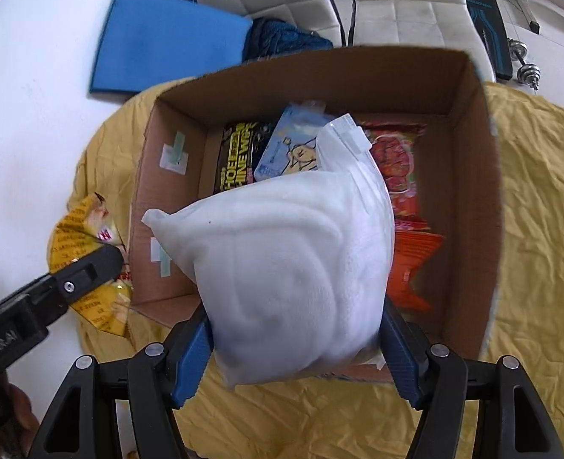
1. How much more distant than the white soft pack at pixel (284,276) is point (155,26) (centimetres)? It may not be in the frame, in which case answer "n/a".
34.0
